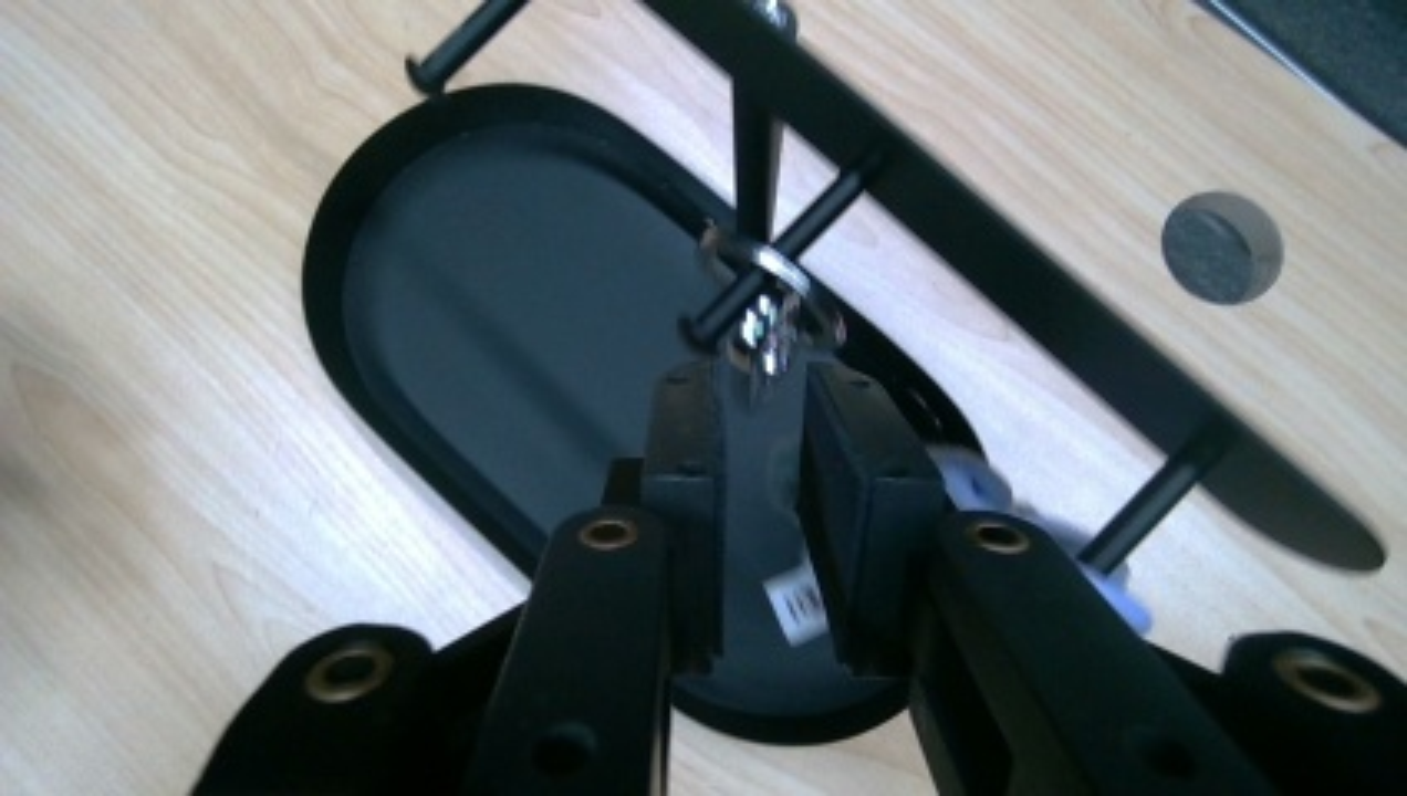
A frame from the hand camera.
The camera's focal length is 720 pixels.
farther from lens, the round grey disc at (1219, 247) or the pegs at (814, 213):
the round grey disc
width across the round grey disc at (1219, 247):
5.0 cm
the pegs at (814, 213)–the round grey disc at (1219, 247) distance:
27.5 cm
